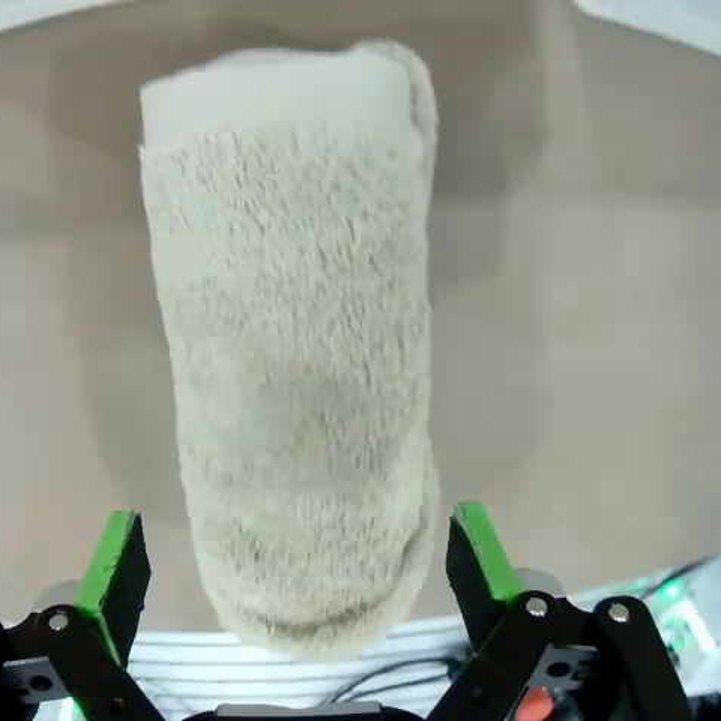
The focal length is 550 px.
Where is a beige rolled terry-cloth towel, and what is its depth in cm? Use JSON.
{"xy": [293, 437], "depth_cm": 15.2}
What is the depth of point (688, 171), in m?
0.205
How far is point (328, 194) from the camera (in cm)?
13.4
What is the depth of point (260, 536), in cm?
16.7
